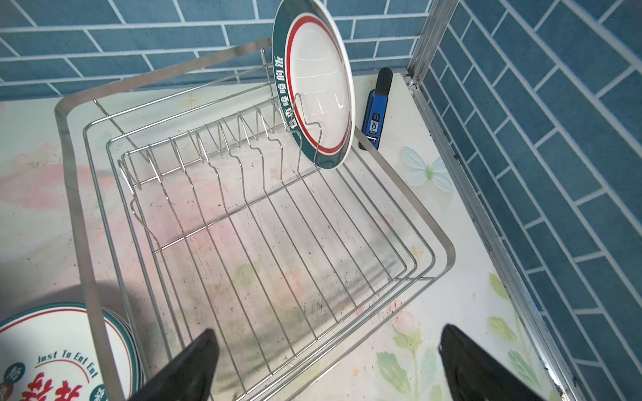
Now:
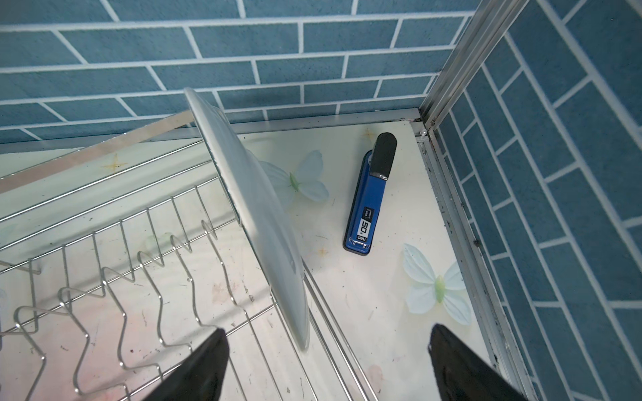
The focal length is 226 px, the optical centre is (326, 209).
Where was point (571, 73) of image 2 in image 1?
[498, 11]
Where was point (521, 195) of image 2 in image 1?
[480, 104]
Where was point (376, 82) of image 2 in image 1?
[375, 43]
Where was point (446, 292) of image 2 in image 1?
[434, 174]
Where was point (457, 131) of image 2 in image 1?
[435, 78]
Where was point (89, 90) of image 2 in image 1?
[179, 44]
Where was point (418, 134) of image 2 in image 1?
[408, 84]
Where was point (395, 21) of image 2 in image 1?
out of view
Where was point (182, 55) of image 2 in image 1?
[246, 16]
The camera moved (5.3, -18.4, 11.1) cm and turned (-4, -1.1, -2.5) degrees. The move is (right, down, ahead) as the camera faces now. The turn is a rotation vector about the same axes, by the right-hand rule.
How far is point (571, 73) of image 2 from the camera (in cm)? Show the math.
Same point in image 1: (498, 11)
Lens distortion: small, but non-square pixels can throw off triangulation
Depth ≈ 22.6 cm
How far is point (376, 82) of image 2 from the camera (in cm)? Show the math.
Same point in image 1: (375, 43)
Lens distortion: small, but non-square pixels can throw off triangulation
Depth ≈ 36.3 cm
